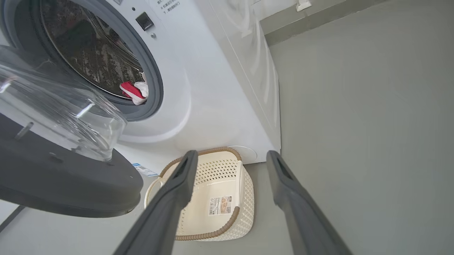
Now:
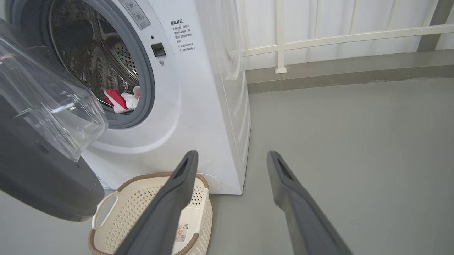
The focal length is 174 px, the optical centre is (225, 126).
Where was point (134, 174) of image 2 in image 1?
[171, 158]
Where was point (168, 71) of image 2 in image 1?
[163, 43]
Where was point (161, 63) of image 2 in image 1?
[153, 36]
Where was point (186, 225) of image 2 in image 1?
[230, 197]
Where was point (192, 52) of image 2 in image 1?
[178, 10]
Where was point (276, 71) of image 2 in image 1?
[297, 8]
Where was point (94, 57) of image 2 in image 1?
[104, 56]
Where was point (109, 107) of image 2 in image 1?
[128, 100]
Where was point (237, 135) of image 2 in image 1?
[262, 98]
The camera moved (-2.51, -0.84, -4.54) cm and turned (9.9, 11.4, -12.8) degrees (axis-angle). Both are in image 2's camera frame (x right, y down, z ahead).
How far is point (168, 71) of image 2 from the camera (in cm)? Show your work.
In image 1: (163, 43)
Lens distortion: small
Without the rotation = (163, 43) rotated by (-9.9, -11.4, 12.8) degrees = (145, 57)
Parallax in x = 145 - 168 = -23 px
Pixels from centre = 145 - 225 = -80 px
Depth = (focal length * move right - pixels from centre * move ahead) / parallax = (174 * (-2.51) - (-80) * (-4.54)) / (-23) = (-436.74 - 363.2) / (-23) = -799.94 / (-23) = 34.8 cm
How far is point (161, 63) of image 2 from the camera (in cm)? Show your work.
In image 1: (153, 36)
Lens distortion: small
Without the rotation = (153, 36) rotated by (-9.9, -11.4, 12.8) degrees = (136, 48)
Parallax in x = 136 - 161 = -25 px
Pixels from centre = 136 - 225 = -89 px
Depth = (focal length * move right - pixels from centre * move ahead) / parallax = (174 * (-2.51) - (-89) * (-4.54)) / (-25) = (-436.74 - 404.06) / (-25) = -840.8 / (-25) = 33.6 cm
